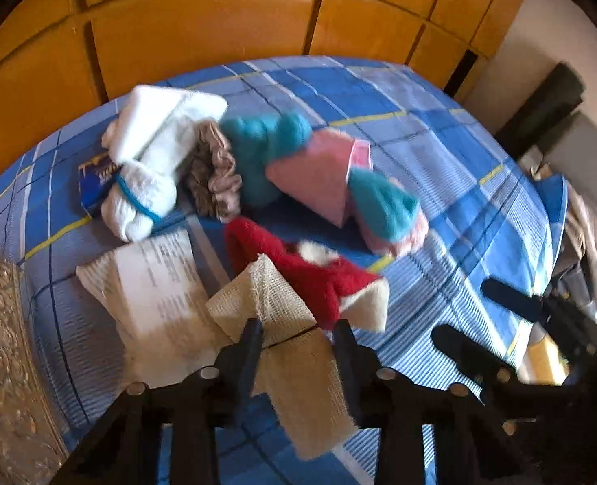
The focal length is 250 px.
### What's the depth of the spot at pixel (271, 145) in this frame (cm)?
14.4 centimetres

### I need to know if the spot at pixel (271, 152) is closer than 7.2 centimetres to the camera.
No

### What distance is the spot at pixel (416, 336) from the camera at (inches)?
6.2 inches

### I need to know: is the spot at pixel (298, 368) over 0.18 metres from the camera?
No

